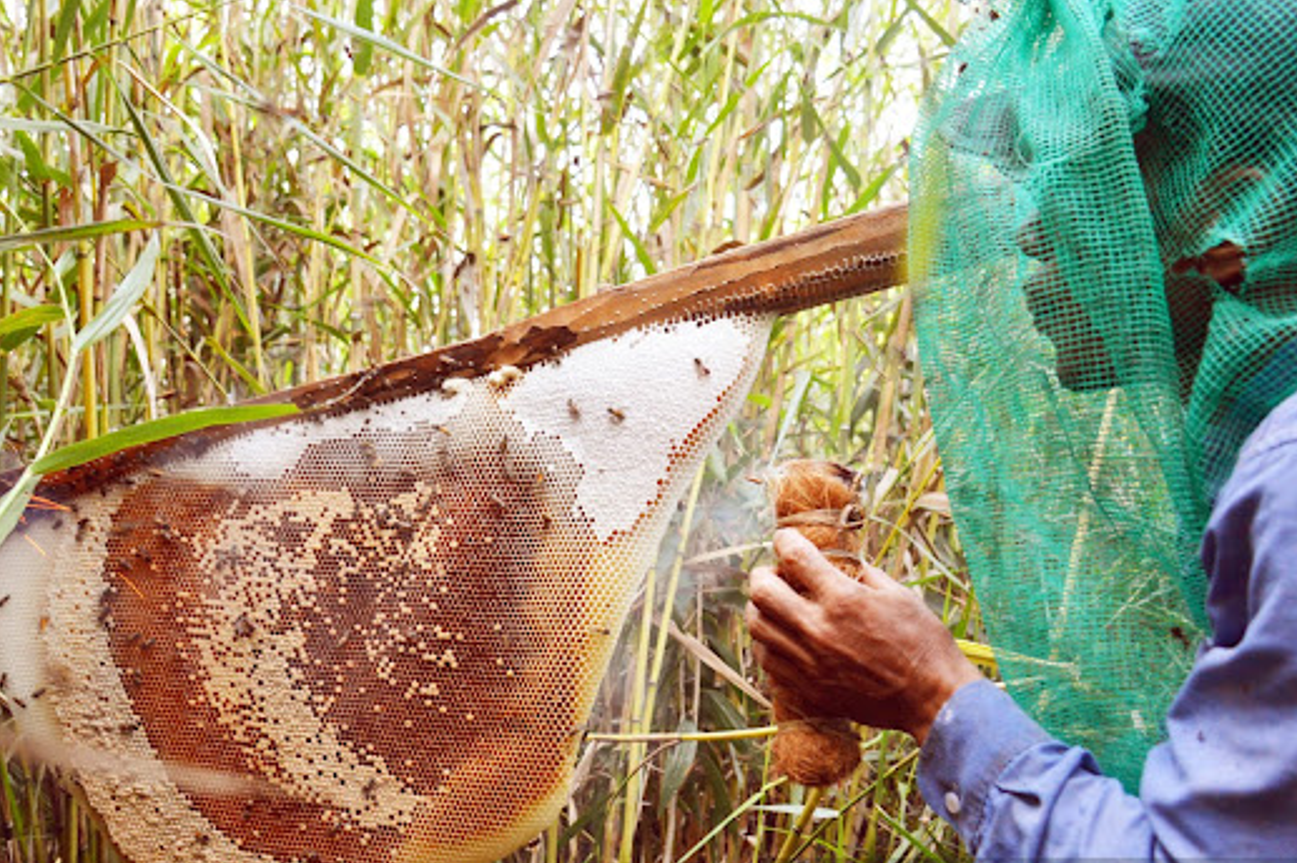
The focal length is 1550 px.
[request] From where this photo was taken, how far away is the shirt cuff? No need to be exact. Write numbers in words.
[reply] ninety-two centimetres
